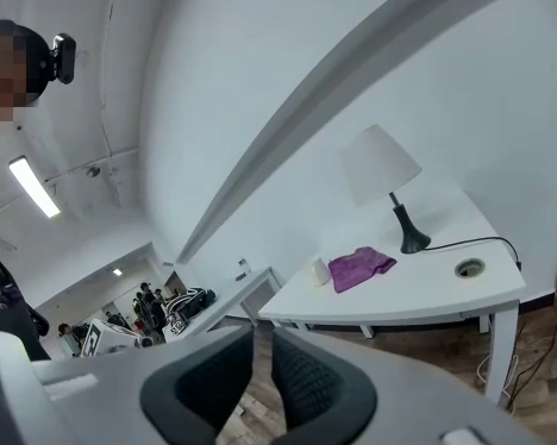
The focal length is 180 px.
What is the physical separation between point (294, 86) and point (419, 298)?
839 millimetres

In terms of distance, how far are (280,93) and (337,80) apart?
0.862ft

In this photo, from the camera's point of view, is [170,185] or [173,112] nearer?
[173,112]

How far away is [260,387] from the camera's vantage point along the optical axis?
1.086m

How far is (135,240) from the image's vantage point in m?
2.864

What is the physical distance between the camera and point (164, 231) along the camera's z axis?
8.731ft

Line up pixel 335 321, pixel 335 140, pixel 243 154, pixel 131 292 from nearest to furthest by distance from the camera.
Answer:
pixel 335 321 → pixel 335 140 → pixel 243 154 → pixel 131 292

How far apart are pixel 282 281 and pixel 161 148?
1846mm

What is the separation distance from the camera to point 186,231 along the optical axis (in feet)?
6.585

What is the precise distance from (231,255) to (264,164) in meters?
1.100

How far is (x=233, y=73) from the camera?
803 mm

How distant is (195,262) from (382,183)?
285.6 cm

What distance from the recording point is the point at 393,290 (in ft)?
1.205

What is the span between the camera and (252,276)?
1.503 m

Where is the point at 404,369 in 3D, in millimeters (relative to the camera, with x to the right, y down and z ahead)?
(52, 57, 50)

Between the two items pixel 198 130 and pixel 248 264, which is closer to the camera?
pixel 198 130

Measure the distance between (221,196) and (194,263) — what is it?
182.0 centimetres

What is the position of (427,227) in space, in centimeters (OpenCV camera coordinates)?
(49.6, 0.8, 50.7)

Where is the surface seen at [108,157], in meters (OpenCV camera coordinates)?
(-2.233, -0.931, 1.764)

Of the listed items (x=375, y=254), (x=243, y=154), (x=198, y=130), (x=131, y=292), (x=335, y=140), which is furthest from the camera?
(x=131, y=292)

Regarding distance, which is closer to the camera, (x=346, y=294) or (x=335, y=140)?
(x=346, y=294)

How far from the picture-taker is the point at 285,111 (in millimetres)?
803

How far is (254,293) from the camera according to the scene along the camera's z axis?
6.081ft
